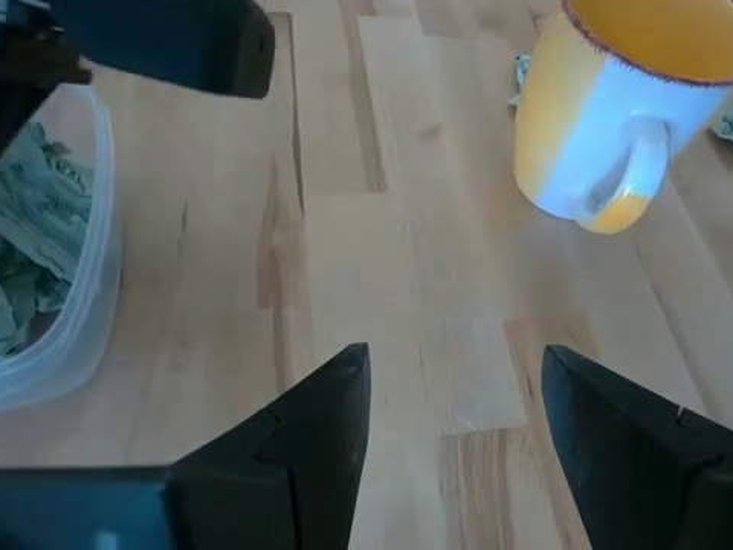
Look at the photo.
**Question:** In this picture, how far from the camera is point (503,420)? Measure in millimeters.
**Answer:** 205 mm or so.

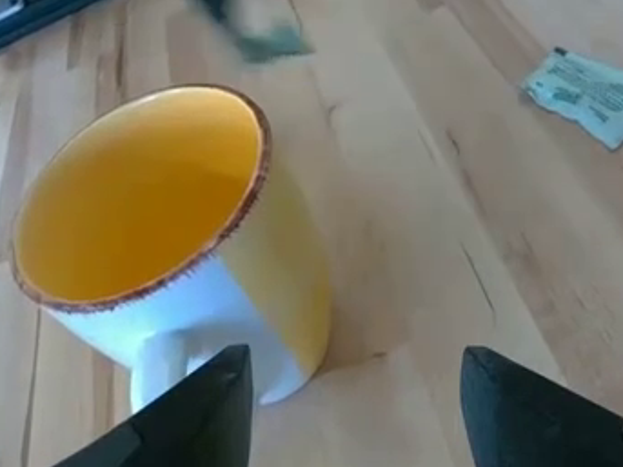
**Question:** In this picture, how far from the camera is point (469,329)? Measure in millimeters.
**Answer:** 223 mm or so.

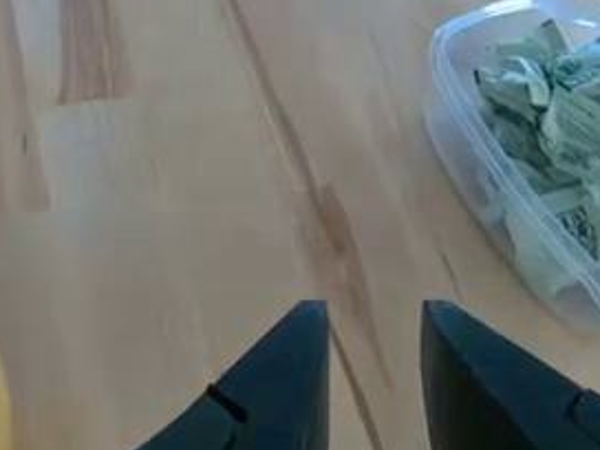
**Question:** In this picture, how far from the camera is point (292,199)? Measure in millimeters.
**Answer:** 294 mm or so.

